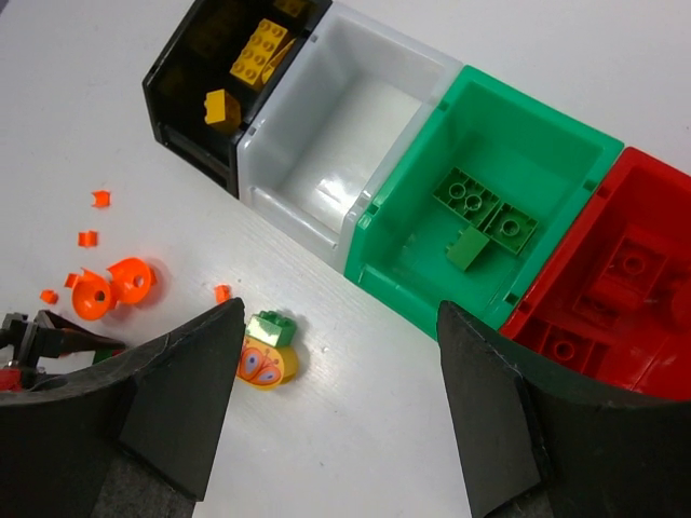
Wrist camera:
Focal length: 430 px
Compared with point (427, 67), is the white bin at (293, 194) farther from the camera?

yes

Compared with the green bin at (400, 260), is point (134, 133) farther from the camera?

yes

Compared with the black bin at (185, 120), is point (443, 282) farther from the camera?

no

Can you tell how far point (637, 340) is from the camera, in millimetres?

about 298 mm

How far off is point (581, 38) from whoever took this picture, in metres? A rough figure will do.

about 0.36 m

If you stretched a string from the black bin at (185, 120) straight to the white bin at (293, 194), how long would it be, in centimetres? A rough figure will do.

about 14 cm

